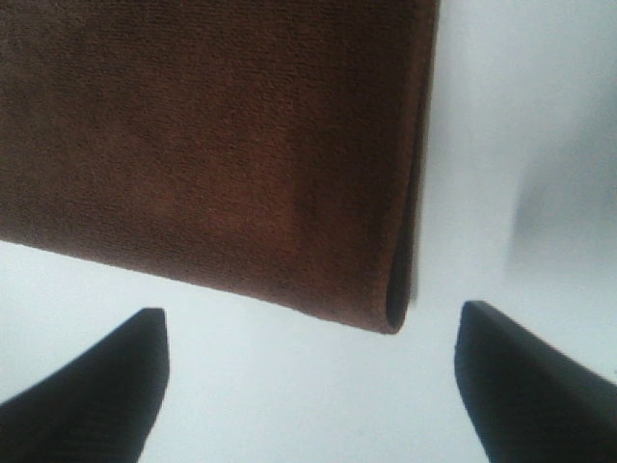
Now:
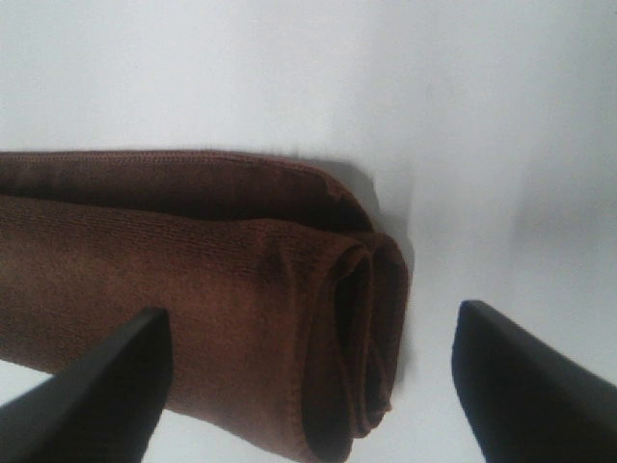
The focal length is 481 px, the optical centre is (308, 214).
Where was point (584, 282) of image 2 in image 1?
[594, 255]
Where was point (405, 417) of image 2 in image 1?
[398, 371]
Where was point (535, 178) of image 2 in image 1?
[552, 144]
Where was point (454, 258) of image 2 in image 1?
[454, 225]
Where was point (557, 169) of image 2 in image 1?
[578, 134]
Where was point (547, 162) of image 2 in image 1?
[567, 126]
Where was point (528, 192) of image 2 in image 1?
[542, 159]
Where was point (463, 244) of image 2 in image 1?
[465, 212]
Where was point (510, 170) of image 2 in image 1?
[524, 133]
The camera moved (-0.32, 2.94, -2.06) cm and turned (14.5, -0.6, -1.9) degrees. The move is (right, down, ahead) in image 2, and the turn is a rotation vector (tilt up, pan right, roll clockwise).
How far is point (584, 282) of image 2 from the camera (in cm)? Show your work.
In image 1: (594, 255)
Lens distortion: small
Corrected for the turn = (594, 255) rotated by (-14.5, 0.6, 1.9) degrees = (614, 394)
Shift in y = 394 - 282 = 112 px
Pixels from centre = 394 - 214 = 180 px
Depth = (focal length * move down - pixels from centre * move ahead) / shift = (481 * 2.94 - 180 * (-2.06)) / 112 = (1414.14 - (-370.8)) / 112 = 1784.94 / 112 = 15.9 cm
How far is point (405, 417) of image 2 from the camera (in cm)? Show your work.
In image 1: (398, 371)
Lens distortion: small
Corrected for the turn = (398, 371) rotated by (-14.5, 0.6, 1.9) degrees = (407, 525)
Shift in y = 525 - 417 = 108 px
Pixels from centre = 525 - 214 = 311 px
Depth = (focal length * move down - pixels from centre * move ahead) / shift = (481 * 2.94 - 311 * (-2.06)) / 108 = (1414.14 - (-640.66)) / 108 = 2054.8 / 108 = 19.0 cm
